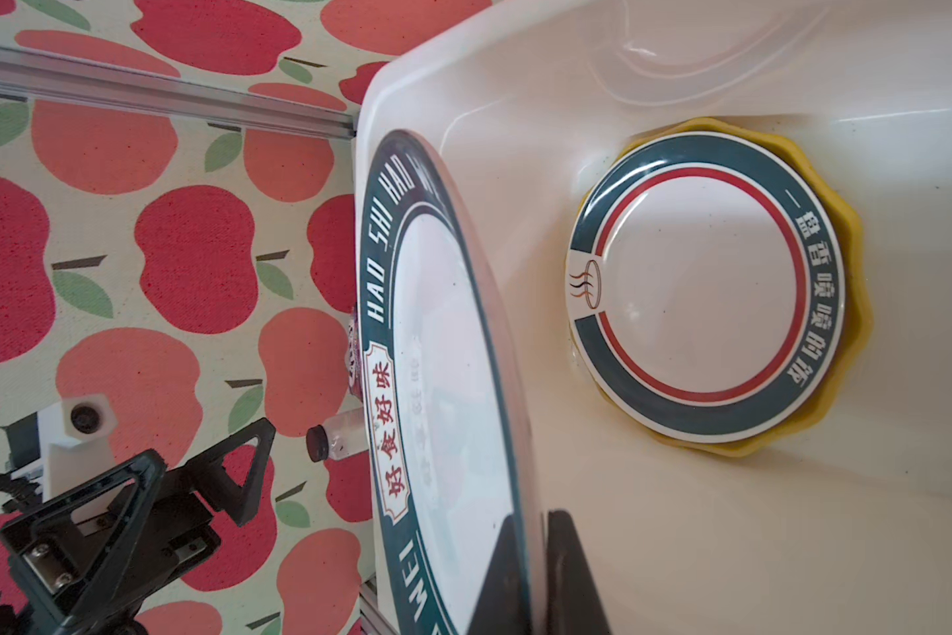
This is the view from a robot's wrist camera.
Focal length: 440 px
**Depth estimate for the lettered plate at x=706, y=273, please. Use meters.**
about 0.274 m

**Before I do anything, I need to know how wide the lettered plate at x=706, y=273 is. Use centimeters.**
about 17.2 cm

